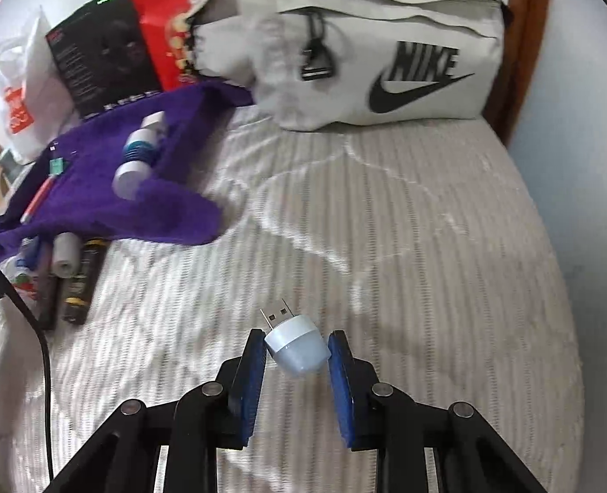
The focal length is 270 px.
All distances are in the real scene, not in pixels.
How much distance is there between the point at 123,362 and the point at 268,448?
4.33 inches

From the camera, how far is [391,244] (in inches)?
7.07

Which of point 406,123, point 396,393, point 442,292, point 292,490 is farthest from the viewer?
point 406,123

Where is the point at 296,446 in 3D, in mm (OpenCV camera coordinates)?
(-3, 104, 114)

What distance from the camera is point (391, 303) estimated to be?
0.16 m

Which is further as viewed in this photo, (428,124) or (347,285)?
(428,124)

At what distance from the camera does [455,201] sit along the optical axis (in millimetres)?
201

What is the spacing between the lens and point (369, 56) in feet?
0.61

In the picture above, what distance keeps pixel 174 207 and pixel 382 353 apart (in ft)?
0.54

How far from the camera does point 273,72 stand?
199 mm

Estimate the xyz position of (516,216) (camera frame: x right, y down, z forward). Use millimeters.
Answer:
(197, -32, 193)

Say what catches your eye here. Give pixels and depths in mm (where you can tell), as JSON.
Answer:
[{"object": "grey Nike bag", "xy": [380, 57], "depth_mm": 188}, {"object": "small pale-blue USB lamp", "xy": [299, 350], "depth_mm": 101}, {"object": "black cable", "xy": [33, 320]}]

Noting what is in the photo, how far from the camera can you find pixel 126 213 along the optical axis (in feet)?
0.54

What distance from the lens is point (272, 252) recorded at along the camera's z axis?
0.591 ft

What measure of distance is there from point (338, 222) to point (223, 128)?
0.18 metres

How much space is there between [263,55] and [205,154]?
0.370 feet

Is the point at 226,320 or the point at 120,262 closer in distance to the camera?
the point at 226,320

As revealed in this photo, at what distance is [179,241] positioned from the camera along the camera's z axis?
7.21 inches
